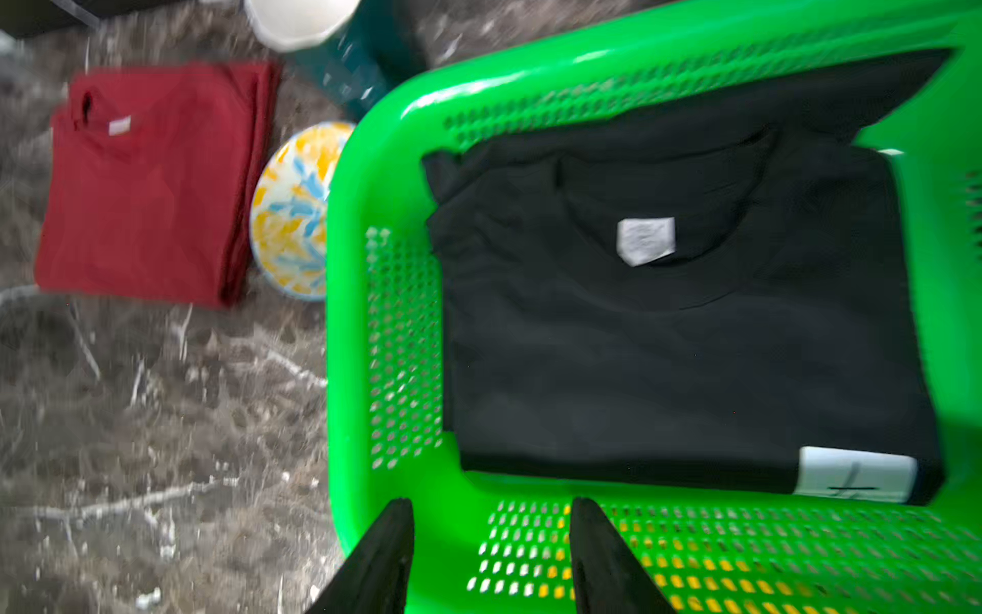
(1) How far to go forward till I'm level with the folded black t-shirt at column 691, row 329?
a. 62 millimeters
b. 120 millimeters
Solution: b
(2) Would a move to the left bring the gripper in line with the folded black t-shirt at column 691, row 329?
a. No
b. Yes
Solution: a
